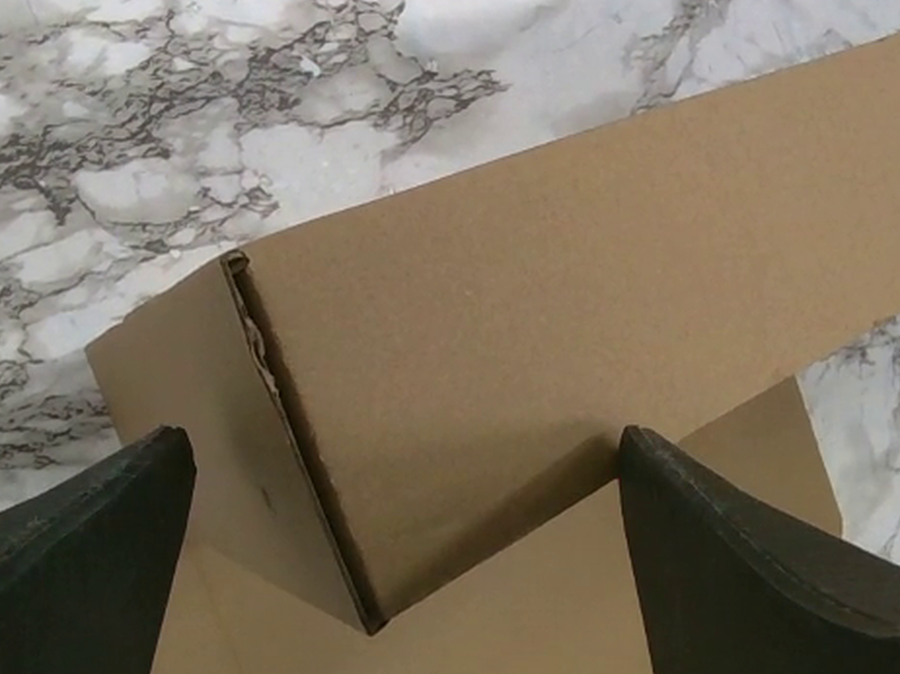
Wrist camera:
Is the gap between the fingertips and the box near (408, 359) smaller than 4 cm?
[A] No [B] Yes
B
